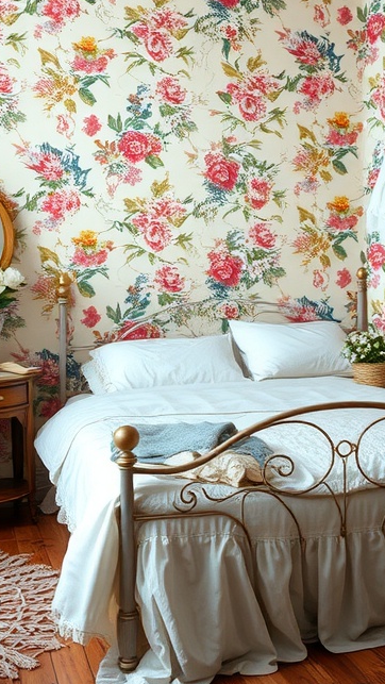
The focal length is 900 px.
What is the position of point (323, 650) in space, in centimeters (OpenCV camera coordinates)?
(40, 94, 282)

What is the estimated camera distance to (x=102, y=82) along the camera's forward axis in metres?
4.33

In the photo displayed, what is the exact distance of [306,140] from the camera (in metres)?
4.64

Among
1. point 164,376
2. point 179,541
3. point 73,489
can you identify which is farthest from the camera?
point 164,376

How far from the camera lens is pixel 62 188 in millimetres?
4341

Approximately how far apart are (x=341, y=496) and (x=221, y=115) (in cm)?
236

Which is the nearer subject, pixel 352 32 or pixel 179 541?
pixel 179 541

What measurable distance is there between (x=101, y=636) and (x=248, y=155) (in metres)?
2.67

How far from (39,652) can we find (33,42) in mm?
2748

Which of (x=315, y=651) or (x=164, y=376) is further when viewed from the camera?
(x=164, y=376)

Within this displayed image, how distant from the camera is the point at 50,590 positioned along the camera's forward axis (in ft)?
10.9

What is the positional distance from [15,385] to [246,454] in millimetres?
1500

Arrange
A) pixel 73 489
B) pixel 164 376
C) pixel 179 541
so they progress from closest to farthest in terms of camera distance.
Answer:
pixel 179 541 < pixel 73 489 < pixel 164 376

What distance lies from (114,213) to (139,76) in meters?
0.69

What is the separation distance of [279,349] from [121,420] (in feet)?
3.67

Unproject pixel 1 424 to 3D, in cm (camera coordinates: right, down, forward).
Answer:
(-91, 39, 437)

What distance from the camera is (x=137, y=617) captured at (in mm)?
2656

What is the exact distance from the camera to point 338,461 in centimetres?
292

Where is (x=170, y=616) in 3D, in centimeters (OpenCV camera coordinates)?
(-6, 76, 259)

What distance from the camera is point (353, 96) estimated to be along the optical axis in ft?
15.4

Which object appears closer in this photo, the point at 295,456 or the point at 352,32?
the point at 295,456

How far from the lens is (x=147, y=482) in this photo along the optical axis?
2.71m

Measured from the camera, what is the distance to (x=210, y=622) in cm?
265
